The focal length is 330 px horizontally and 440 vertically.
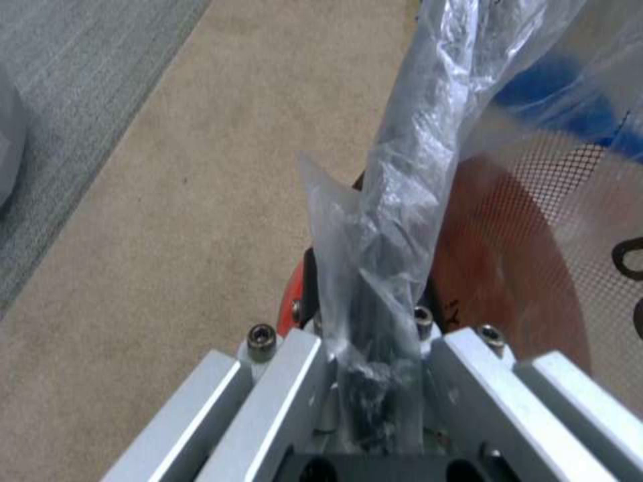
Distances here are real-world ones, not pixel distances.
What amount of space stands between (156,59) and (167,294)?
0.476 meters

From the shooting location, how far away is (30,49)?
2.435 ft

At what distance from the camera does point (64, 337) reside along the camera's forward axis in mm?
449

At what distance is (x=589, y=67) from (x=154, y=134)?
26.29 inches

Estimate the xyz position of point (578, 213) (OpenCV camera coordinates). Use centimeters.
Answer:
(14.7, -1.1, 18.7)

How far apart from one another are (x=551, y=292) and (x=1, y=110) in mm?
774

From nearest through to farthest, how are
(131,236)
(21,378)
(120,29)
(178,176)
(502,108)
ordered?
(502,108)
(21,378)
(131,236)
(178,176)
(120,29)

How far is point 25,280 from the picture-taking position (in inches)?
19.16

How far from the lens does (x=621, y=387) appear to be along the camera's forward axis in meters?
0.188

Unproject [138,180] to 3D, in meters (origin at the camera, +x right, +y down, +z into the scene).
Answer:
(-0.328, -0.079, 0.580)

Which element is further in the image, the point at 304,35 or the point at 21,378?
the point at 304,35

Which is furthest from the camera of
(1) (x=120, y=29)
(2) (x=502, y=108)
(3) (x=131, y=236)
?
(1) (x=120, y=29)

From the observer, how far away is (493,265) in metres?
0.226

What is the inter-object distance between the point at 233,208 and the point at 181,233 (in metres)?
0.088

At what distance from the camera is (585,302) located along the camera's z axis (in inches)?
7.63

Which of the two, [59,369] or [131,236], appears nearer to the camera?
[59,369]

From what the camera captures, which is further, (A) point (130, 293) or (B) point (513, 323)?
(A) point (130, 293)

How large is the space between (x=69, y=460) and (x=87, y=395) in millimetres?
56

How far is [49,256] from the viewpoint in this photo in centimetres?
50.7

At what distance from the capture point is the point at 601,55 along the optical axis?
0.471 feet

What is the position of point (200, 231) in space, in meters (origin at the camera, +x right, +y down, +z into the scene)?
(-0.199, -0.009, 0.535)

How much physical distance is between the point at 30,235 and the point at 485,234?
0.656 m

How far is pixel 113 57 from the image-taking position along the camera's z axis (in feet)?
2.438
